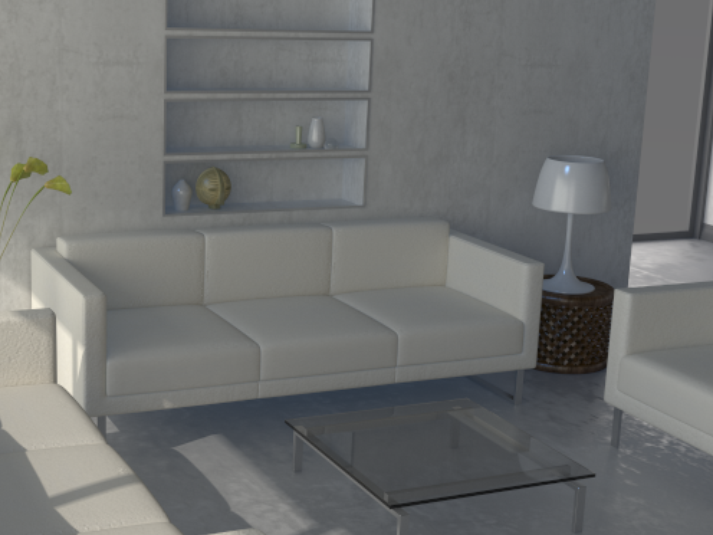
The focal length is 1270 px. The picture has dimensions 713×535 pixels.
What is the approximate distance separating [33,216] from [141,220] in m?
0.44

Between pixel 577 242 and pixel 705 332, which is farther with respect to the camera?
pixel 577 242

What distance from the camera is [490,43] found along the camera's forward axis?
5750 mm

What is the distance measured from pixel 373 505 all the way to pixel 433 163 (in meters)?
2.04

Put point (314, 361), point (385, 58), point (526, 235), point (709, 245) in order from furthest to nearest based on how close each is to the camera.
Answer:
point (709, 245) → point (526, 235) → point (385, 58) → point (314, 361)

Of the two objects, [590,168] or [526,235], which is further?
[526,235]

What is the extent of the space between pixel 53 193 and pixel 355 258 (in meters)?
1.28

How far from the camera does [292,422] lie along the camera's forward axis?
4.34 metres

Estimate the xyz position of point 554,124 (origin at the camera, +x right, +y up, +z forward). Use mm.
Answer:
(921, 667, 5998)

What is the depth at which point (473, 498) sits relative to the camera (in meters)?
4.26

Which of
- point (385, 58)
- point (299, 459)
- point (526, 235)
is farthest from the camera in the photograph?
point (526, 235)

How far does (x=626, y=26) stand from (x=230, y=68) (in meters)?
1.93

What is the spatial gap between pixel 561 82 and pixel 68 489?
11.6 feet

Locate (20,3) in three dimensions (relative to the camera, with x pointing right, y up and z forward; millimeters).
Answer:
(-1269, 998, 4786)

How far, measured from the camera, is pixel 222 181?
537cm

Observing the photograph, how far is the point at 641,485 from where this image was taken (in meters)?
4.45

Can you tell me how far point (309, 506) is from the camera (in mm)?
4124

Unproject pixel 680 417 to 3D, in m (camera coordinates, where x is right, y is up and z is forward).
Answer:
(1.11, -0.52, 4.42)

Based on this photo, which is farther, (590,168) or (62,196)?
(590,168)

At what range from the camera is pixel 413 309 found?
5.14 meters

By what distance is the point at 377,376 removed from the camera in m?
4.88

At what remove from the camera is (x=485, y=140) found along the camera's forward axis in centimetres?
585

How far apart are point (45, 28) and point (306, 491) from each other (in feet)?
6.70
